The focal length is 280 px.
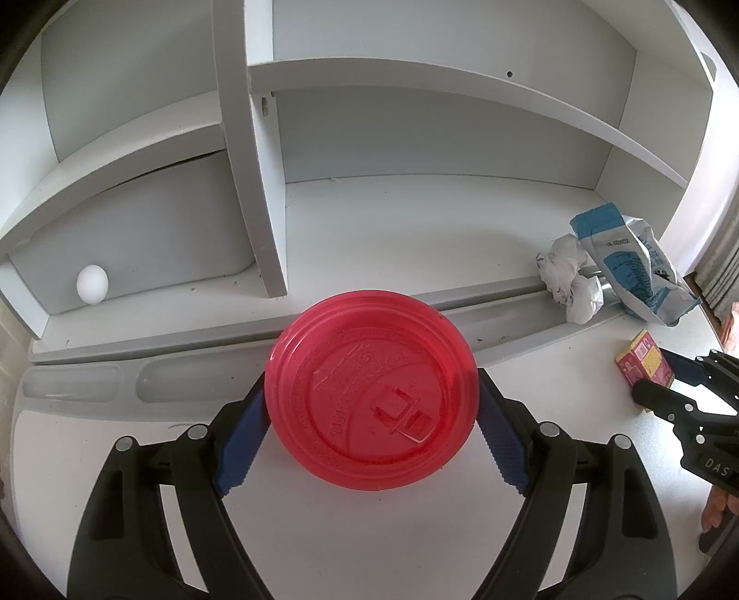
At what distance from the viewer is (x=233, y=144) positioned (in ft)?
0.305

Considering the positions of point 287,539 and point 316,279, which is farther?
point 316,279

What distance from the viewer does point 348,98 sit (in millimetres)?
202

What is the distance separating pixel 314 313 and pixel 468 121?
26.0cm

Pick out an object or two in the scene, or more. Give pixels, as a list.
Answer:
- pink box (645, 358)

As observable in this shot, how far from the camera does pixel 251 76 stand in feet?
0.245

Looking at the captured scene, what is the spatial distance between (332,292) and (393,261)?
0.160ft

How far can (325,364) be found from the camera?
108 millimetres

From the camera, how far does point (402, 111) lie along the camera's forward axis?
22.1 centimetres

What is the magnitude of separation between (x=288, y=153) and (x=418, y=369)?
0.226m

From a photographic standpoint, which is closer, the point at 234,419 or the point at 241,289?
the point at 234,419

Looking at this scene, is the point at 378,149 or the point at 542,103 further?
the point at 378,149

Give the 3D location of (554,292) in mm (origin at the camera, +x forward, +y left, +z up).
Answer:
(165, -125, 7)

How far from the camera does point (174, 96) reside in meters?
0.152

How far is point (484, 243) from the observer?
0.210 meters

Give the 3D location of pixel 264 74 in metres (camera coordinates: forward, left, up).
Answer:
(0.076, 0.039, 0.086)

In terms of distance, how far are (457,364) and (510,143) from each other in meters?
0.294

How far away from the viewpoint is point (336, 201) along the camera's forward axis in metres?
0.233
